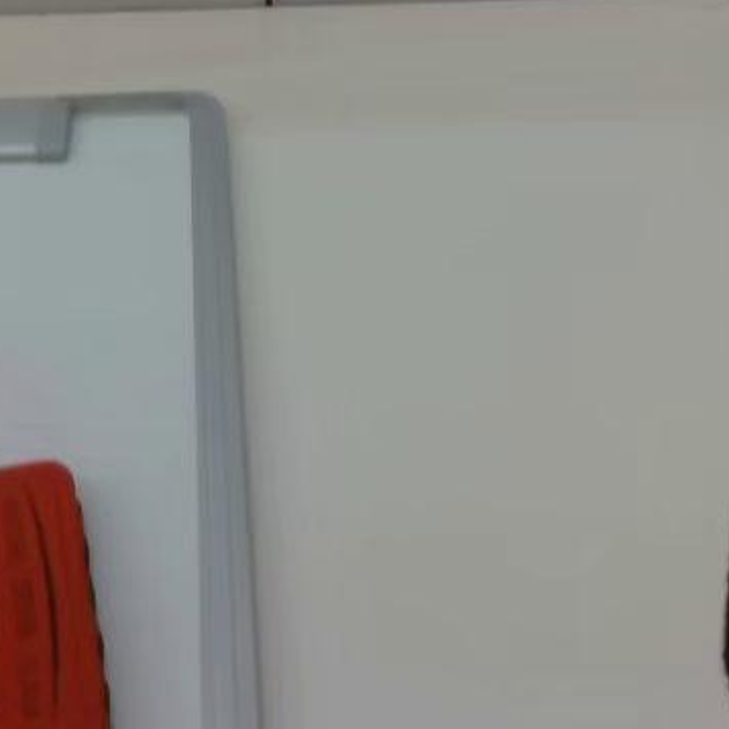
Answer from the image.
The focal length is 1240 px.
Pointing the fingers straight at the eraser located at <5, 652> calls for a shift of 6.8 cm to the left and 17.7 cm down.
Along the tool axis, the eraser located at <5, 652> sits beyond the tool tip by 19.3 cm.
